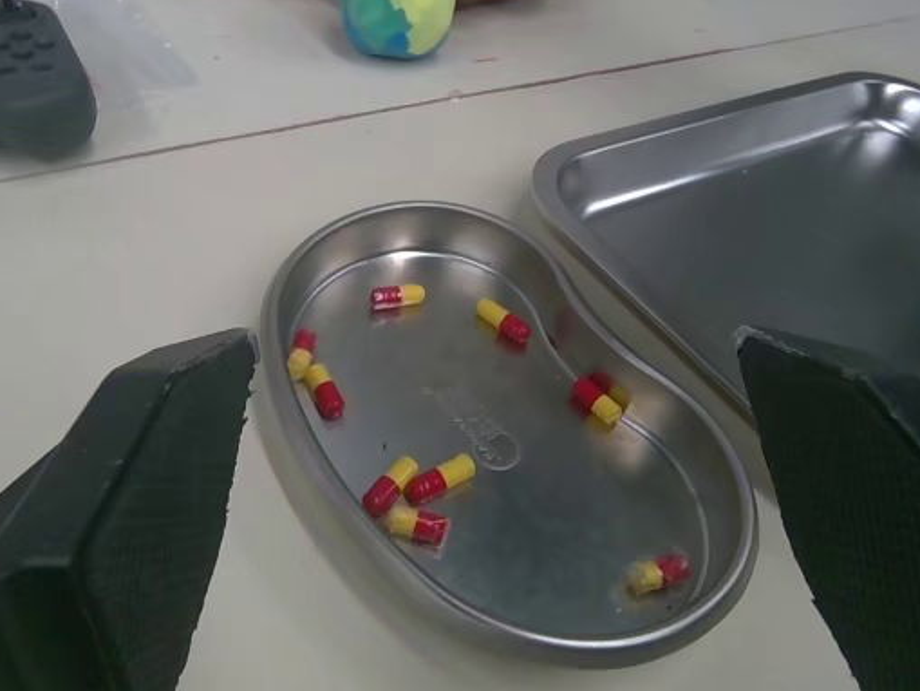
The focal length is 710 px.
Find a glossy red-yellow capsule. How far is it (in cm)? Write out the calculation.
Pixel: (460, 467)
Edge pixels: (406, 497), (474, 463)
Apparent size = sqrt((474 - 406)^2 + (497 - 463)^2) = 76 px
Real size: about 2.3 cm
Distance = focal length * real size / apparent size = 710 * 2.3 / 76 = 21.5 cm
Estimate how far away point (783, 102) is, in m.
0.393
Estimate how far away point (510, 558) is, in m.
0.198
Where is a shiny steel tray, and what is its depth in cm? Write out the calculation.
Pixel: (568, 501)
Edge pixels: (291, 256), (679, 645)
Apparent size = sqrt((679 - 291)^2 + (645 - 256)^2) = 549 px
Real size: about 16.5 cm
Distance = focal length * real size / apparent size = 710 * 16.5 / 549 = 21.3 cm
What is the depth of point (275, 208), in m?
0.297
